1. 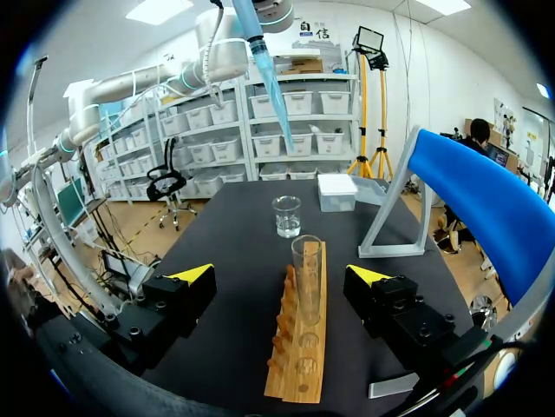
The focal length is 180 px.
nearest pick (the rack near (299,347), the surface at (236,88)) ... The rack near (299,347).
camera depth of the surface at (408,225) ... 0.41 meters.
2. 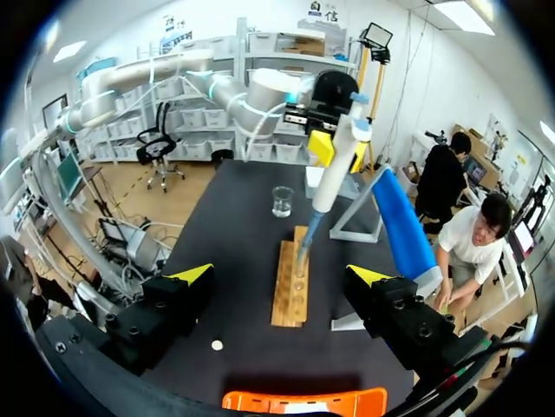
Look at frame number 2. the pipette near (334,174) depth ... 0.19 meters.
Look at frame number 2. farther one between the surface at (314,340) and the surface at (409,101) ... The surface at (409,101).
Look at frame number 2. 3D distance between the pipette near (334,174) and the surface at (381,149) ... 2.69 meters.
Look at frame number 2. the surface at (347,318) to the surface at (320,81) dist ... 0.42 meters.
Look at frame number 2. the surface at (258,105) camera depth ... 0.36 meters.
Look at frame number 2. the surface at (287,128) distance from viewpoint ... 1.83 meters.
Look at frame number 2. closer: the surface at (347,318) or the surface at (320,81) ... The surface at (320,81).
